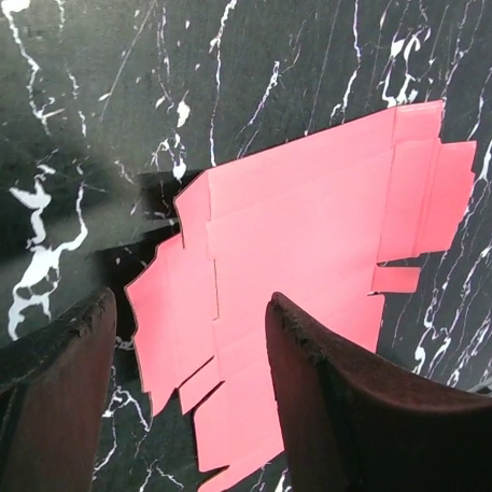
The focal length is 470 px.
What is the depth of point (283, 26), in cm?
18.4
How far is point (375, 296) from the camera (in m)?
0.315
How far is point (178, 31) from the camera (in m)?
0.160
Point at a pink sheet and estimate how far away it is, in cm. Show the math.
Pixel: (342, 201)
Endpoints: (153, 407), (432, 102)
Size in pixels = sqrt((432 - 153)^2 + (407 - 102)^2) = 413 px
Physical size: about 21.7 cm
Depth = focal length * physical size / size in pixels = 470 * 21.7 / 413 = 24.7 cm
